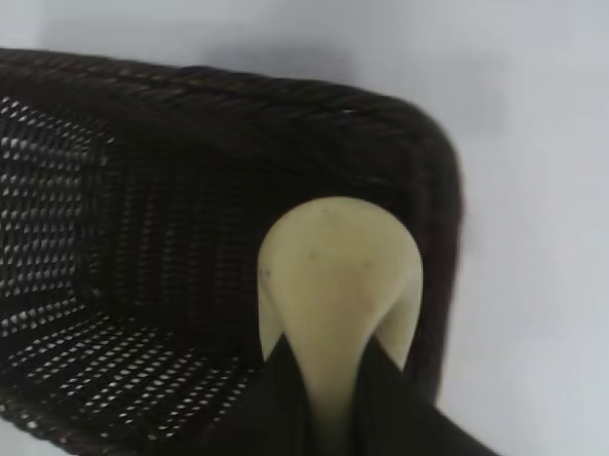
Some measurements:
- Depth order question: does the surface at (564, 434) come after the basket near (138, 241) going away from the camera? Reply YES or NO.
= NO
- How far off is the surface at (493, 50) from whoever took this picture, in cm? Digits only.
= 28.5
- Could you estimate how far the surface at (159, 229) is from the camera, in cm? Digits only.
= 35.7
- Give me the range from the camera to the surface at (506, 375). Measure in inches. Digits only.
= 11.0
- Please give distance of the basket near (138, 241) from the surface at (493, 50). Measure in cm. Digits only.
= 25.3
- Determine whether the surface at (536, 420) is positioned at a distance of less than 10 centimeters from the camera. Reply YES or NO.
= NO
